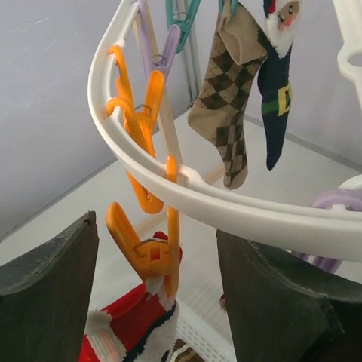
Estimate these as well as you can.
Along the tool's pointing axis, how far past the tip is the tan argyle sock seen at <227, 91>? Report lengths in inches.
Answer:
8.8 in ahead.
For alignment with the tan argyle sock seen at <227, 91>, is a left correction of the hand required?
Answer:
no
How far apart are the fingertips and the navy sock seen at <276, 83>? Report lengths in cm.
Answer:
Roughly 27.4 cm.
